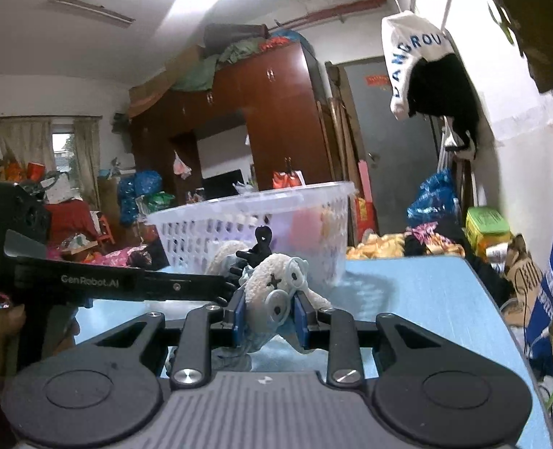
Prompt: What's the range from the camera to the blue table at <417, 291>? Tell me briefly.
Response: About 0.9 feet from the camera.

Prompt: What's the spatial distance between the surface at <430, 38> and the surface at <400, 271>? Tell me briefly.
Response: The distance is about 4.6 feet.

